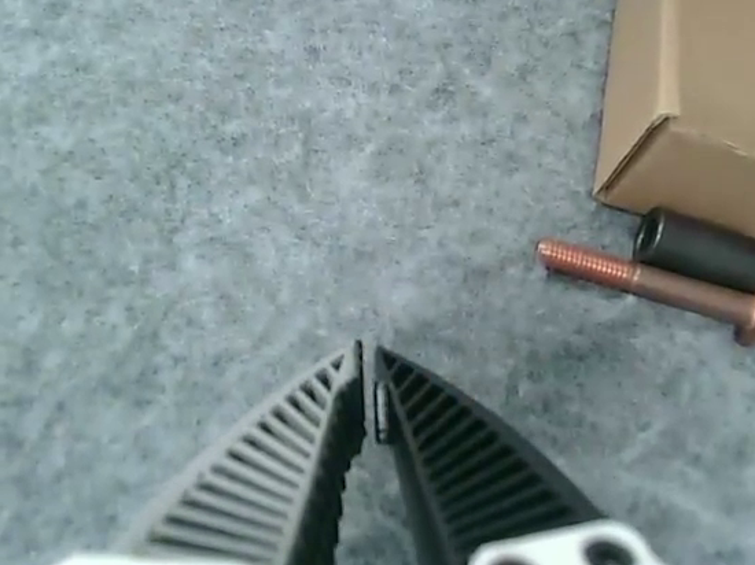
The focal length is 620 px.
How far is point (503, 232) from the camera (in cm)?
19.6
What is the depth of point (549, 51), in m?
0.235
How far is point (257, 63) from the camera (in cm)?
20.7
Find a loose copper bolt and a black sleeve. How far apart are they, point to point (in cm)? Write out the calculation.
Loose copper bolt: pixel (656, 284), depth: about 19.0 cm
Black sleeve: pixel (700, 248), depth: about 18.9 cm
Gap in the image plane: about 1.7 cm
Depth gap = 19.0 - 18.9 = 0.1 cm
Total distance = sqrt(gap in the image plane^2 + depth gap^2) = sqrt(1.7^2 + 0.1^2) = 1.7 cm
